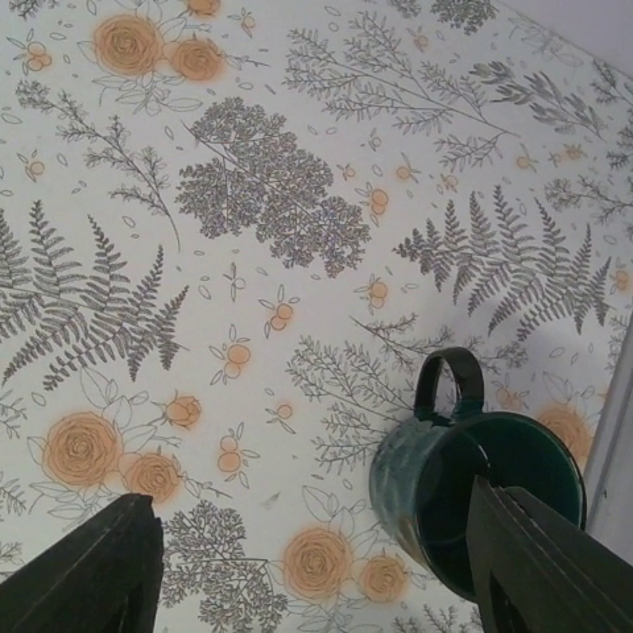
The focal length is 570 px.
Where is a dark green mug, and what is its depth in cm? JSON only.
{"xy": [427, 441], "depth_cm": 27.3}
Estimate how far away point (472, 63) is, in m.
0.388
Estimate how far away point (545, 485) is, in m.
0.284
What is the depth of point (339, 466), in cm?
33.5
